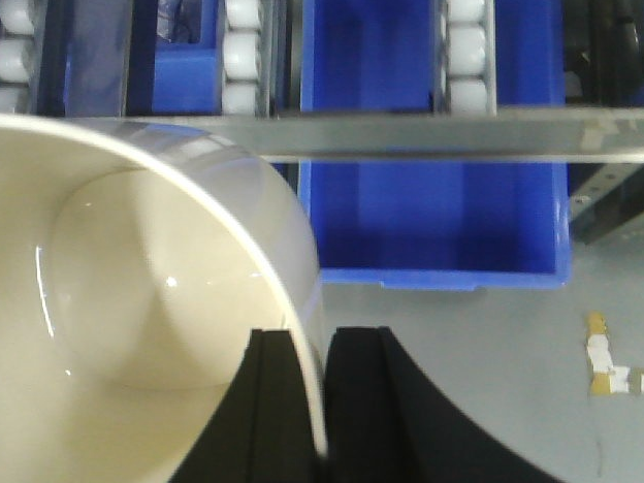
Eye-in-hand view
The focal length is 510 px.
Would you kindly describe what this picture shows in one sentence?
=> A black gripper is at a cream-coloured, hollow round object in the foreground, with blue bins and a metal rack fitted with white rollers behind it, above a grey floor.
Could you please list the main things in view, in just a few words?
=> Cream round hollow object, black gripper, blue bins, metal rack with white rollers, grey floor
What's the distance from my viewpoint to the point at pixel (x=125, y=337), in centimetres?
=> 18.2 centimeters
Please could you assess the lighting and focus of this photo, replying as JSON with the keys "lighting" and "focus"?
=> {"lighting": "adequately lit", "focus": "somewhat soft"}
